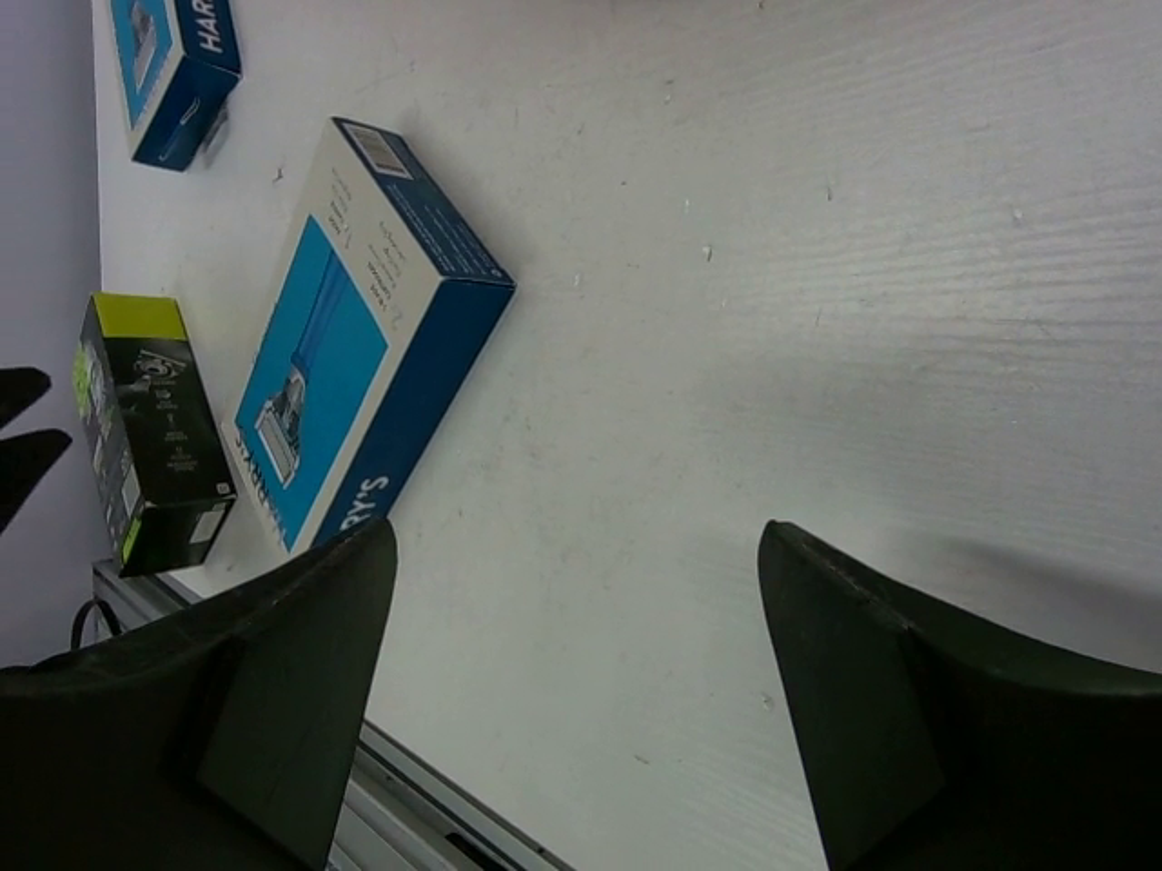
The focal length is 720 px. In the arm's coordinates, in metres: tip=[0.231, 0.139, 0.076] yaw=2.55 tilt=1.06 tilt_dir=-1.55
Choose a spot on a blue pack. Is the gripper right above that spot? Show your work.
Blue pack: pixel (178, 62)
Spot straight below the gripper: (755, 487)
Error right in the image ≈ -0.367 m
Error up in the image ≈ 0.218 m
Image right, in the arm's axes = (cos(yaw), sin(yaw)) = (cos(2.55), sin(2.55)) = (-0.830, 0.558)
Image up, in the arm's axes = (-sin(yaw), cos(yaw)) = (-0.558, -0.830)
Move = error right * image right + error up * image up = -0.367 * (-0.830, 0.558) + 0.218 * (-0.558, -0.830) = (0.183, -0.386) m
Target = tip + move = (0.231, 0.139) + (0.183, -0.386) = (0.414, -0.247) m
Distance to move = sqrt(0.183^2 + (-0.386)^2) = 0.427 m
Lined up (within 0.02 m)? 0.427 >= 0.02, so no
